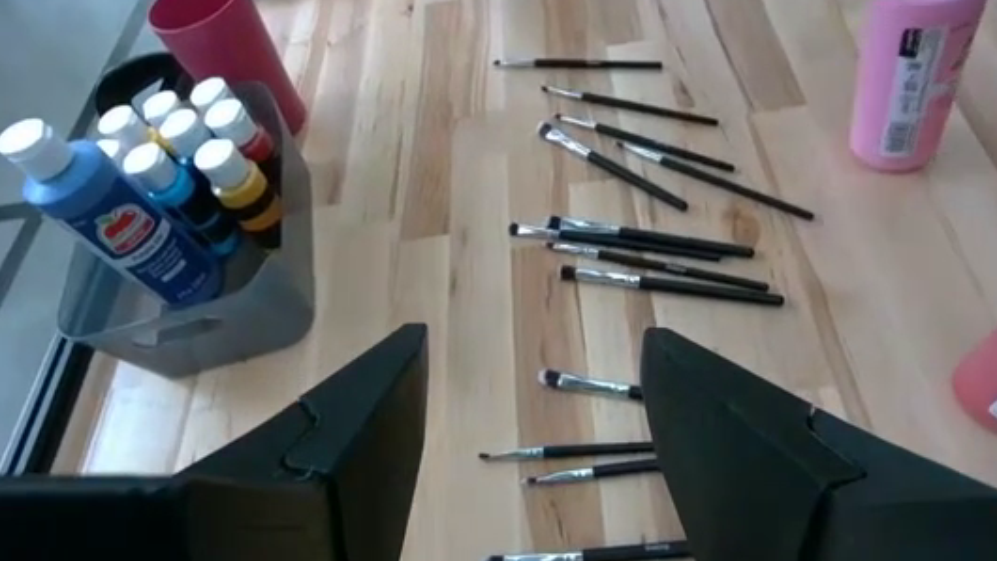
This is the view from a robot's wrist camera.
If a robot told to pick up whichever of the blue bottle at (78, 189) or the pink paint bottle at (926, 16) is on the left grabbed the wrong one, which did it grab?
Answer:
the pink paint bottle
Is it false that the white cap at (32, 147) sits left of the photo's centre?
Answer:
no
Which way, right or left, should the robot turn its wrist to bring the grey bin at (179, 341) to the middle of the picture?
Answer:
left
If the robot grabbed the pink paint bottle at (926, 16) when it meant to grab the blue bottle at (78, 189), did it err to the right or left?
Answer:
right
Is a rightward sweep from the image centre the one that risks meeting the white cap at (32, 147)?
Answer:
no
